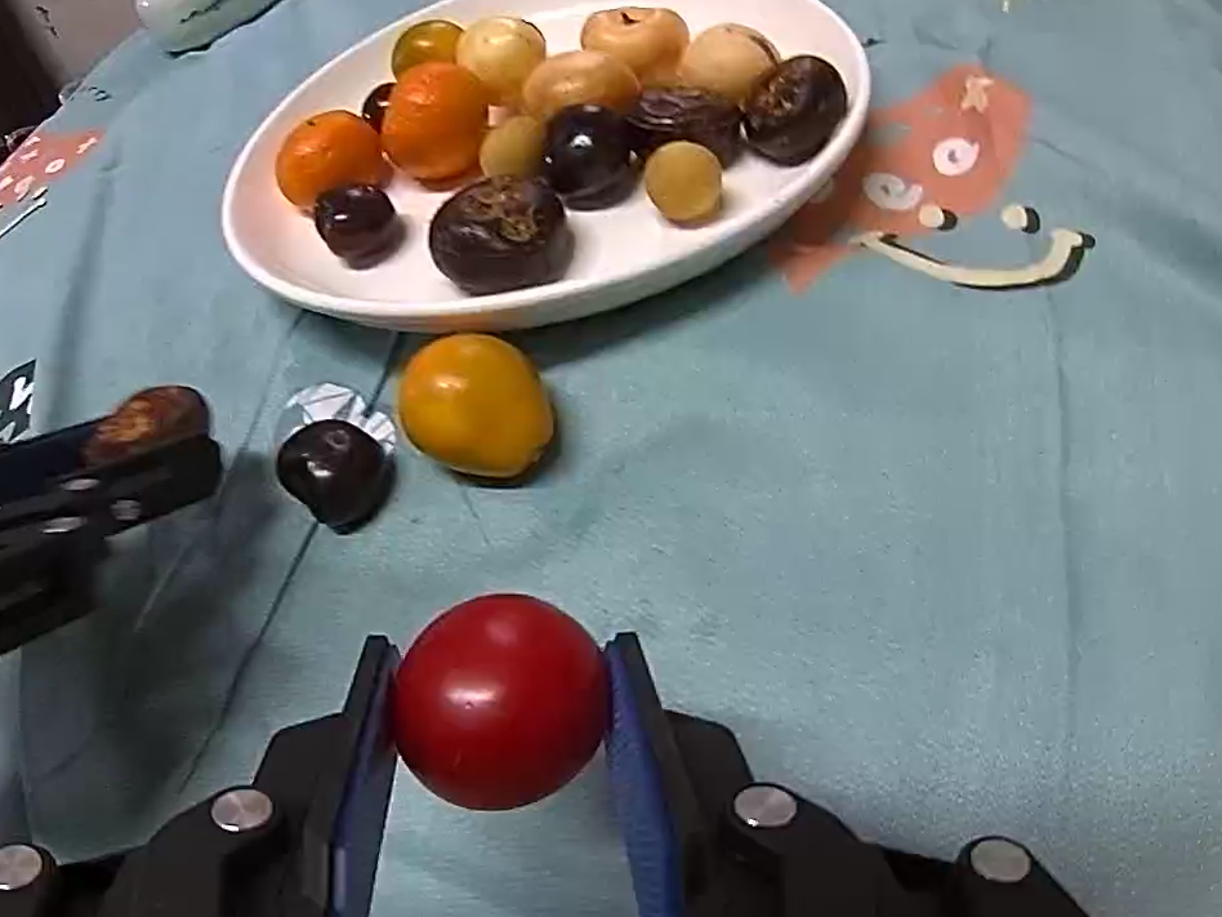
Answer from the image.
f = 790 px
Of the small dark fruit at (331, 471) and the white plate at (312, 262), the camera is closer to the small dark fruit.
The Euclidean distance from the red fruit at (499, 703) to the white plate at (312, 262) measures 21.8 centimeters.
The orange fruit at (473, 406) lies at a distance from the small dark fruit at (331, 471) of about 4.5 centimeters.
Between the red fruit at (499, 703) and the orange fruit at (473, 406), the nearer to the camera turns out to be the red fruit.
From the image, the width of the orange fruit at (473, 406) is estimated at 4.3 centimeters.
